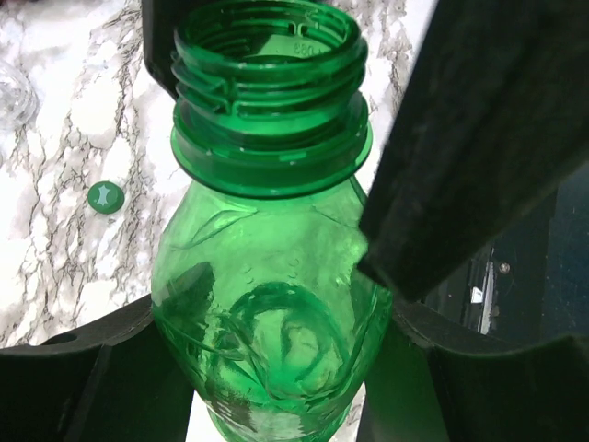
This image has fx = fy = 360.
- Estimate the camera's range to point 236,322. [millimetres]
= 73
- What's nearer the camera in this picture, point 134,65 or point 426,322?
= point 426,322
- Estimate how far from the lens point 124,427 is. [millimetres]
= 74
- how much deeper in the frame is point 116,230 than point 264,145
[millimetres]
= 273
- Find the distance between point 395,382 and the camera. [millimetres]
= 86
